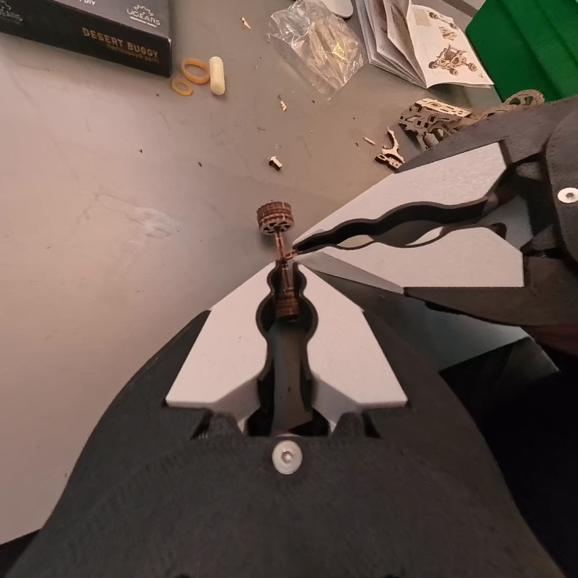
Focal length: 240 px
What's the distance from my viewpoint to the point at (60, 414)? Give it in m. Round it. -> 0.10 m
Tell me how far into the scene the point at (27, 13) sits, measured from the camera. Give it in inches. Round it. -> 5 in
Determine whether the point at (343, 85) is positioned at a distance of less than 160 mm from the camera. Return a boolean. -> false
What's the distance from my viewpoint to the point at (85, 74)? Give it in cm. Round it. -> 15 cm
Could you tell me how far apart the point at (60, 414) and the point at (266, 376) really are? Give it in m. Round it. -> 0.10 m
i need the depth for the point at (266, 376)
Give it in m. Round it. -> 0.07 m
